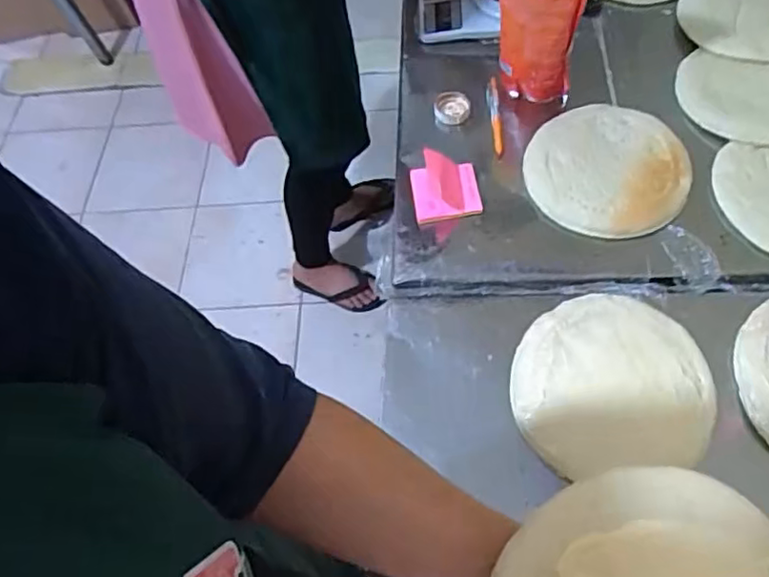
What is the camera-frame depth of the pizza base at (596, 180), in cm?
76.7
